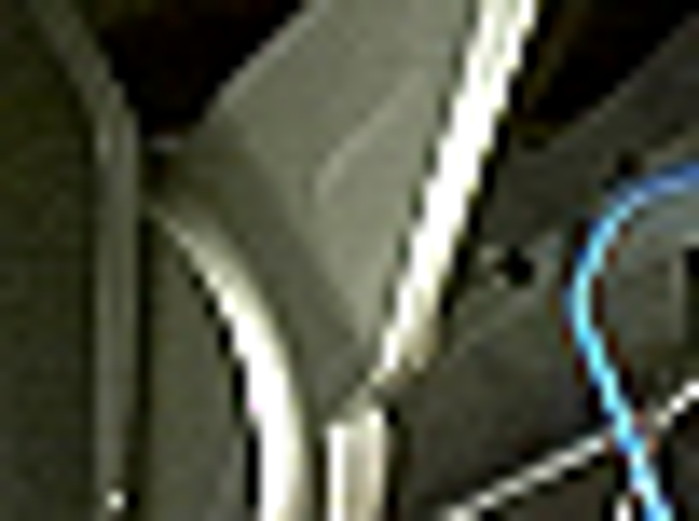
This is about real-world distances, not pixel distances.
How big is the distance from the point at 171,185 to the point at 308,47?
5.1 centimetres

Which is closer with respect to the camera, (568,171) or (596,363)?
(568,171)

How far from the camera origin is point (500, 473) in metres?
0.323

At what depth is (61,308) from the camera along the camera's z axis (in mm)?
286

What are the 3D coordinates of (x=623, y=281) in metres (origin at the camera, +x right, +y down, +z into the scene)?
(0.070, 0.005, 0.328)

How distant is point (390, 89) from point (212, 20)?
132mm

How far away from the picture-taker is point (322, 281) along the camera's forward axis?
0.264 m

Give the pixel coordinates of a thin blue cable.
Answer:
[623,404]

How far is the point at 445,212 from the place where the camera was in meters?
0.249

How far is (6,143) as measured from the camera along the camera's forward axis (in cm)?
27.8

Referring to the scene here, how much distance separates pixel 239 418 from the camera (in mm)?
277

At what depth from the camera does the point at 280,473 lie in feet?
0.903

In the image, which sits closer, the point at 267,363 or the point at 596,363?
the point at 267,363

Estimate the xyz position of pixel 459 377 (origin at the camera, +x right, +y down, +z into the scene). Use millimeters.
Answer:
(25, 27, 297)

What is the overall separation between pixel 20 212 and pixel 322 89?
79mm

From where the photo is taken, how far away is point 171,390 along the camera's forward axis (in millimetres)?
297

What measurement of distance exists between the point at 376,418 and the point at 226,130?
0.072 meters
